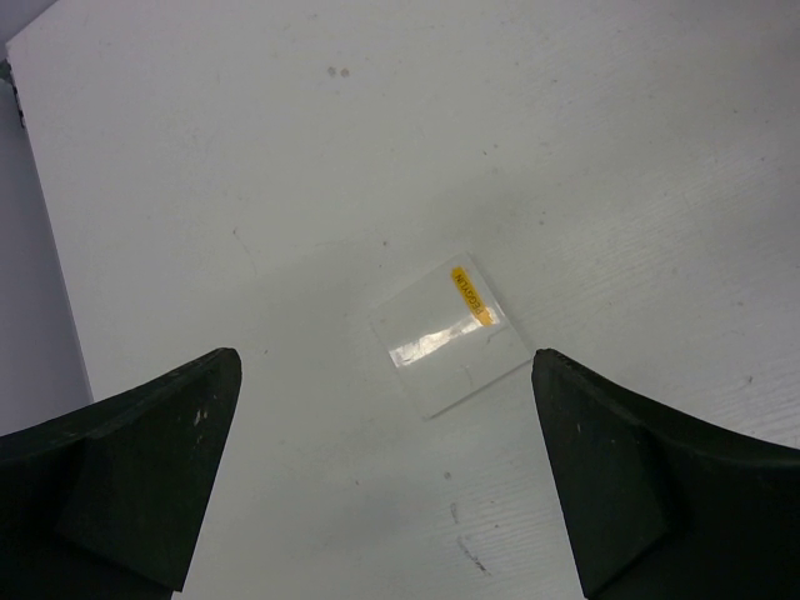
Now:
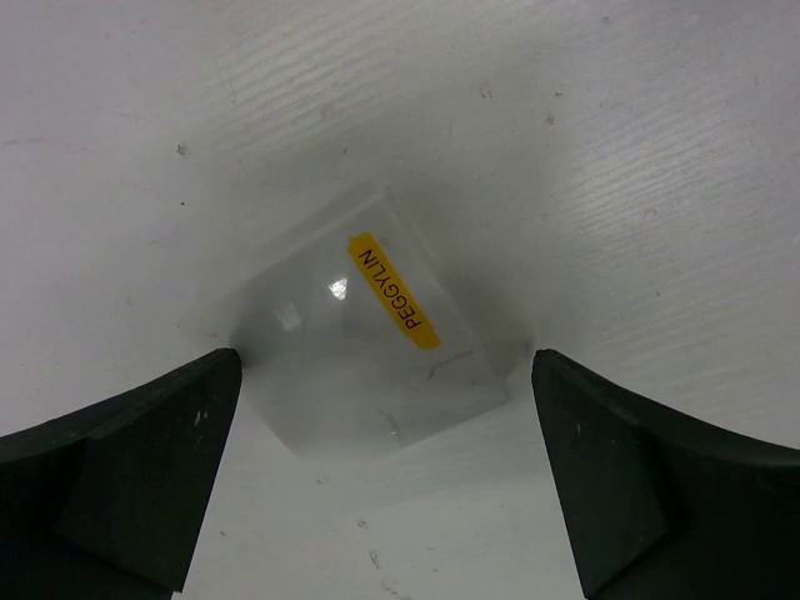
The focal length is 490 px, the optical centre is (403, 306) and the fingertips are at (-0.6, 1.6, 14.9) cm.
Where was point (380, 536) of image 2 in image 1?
[459, 488]
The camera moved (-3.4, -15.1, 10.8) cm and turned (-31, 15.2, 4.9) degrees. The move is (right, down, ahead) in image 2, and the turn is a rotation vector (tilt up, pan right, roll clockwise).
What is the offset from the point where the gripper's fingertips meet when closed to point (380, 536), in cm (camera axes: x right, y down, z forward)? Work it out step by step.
Same point in image 1: (459, 488)
Lens distortion: small
Corrected for the turn = (459, 488) rotated by (31, -15.2, -4.9) degrees = (329, 213)
Parallax in y = 213 − 536 = -323 px
Pixels from centre = 213 − 306 = -93 px
Depth = (focal length × move down − pixels from centre × move ahead) ÷ parallax = (490 × (-15.1) − (-93) × 10.8) ÷ (-323) = (-7399 − (-1004.4)) ÷ (-323) = -6394.6 ÷ (-323) = 19.8 cm
Right of the camera = (x − centre x) × depth ÷ focal length = (380 − 403) × 19.8 ÷ 490 = -0.9 cm
Down from the camera = (y − centre y) × depth ÷ focal length = (536 − 306) × 19.8 ÷ 490 = 9.3 cm
Offset = (right, down, depth) − fingertips = (-0.9, 9.3, 19.8) − (-0.6, 1.6, 14.9) = (-0.3, 7.7, 4.9) cm
Between the fingers? no
